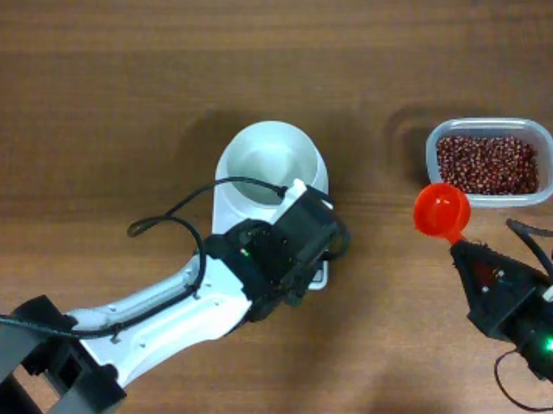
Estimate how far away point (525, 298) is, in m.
0.610
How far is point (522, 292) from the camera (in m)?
0.608
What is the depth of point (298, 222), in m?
0.669
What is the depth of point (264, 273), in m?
0.631
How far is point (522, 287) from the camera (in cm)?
60.9
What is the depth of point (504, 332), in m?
0.637
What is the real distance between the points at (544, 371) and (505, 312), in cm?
6.0
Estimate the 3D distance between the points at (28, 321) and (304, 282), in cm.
40.1
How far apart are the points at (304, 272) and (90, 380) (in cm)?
39.0
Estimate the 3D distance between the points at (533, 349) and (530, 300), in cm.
4.3
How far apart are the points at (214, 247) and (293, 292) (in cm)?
20.8
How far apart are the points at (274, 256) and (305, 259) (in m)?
0.036
